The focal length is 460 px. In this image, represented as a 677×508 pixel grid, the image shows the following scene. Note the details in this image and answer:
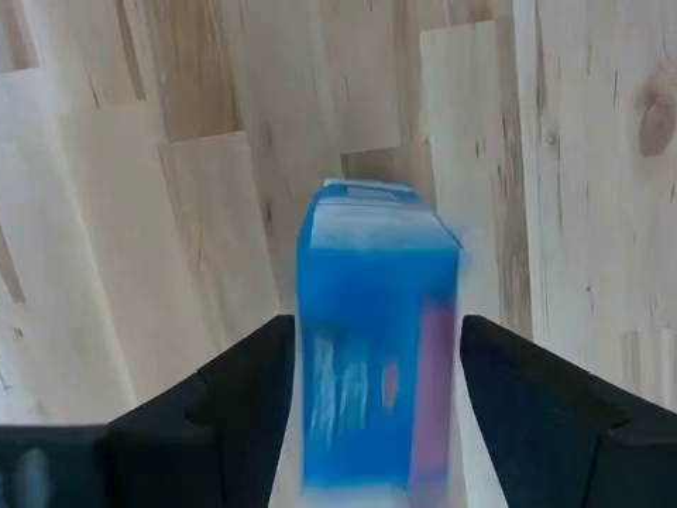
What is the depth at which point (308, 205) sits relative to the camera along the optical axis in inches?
9.11

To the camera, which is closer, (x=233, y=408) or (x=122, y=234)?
(x=233, y=408)

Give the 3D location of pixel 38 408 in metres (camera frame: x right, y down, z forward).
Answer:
(-0.172, 0.089, 0.260)

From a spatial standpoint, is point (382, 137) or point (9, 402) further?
point (9, 402)

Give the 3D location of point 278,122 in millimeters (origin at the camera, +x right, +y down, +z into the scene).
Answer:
(-29, -64, 222)

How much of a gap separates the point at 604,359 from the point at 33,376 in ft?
1.045

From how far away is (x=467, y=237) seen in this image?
23.3 centimetres

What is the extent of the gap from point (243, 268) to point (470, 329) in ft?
0.522

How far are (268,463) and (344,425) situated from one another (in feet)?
0.120

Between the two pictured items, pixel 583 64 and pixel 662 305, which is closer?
pixel 583 64

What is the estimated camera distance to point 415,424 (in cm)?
11.6

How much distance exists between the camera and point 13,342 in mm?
251

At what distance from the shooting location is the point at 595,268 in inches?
9.30

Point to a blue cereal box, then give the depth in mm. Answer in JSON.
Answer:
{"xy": [374, 325], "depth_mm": 112}

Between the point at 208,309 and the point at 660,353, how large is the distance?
0.815 feet

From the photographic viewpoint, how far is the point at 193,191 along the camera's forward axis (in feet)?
0.755

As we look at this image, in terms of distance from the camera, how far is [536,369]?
76 mm

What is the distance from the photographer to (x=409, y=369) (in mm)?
114
